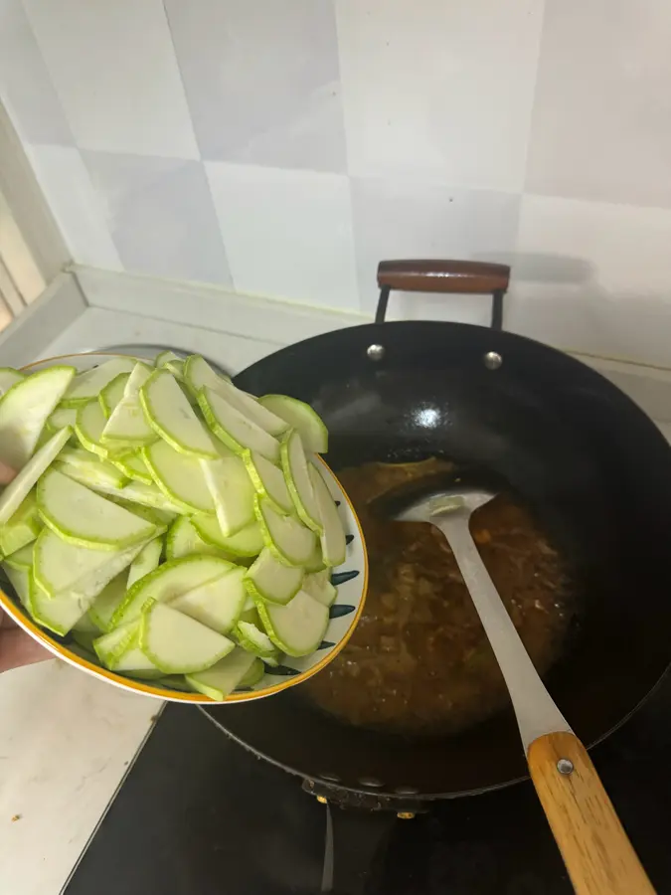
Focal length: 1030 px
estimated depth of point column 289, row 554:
53.2 cm.
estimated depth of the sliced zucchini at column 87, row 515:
51.5 cm.
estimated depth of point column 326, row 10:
63.8 cm.
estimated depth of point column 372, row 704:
63.9 cm.
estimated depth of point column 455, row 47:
62.8 cm.
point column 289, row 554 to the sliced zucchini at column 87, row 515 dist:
10.4 cm.
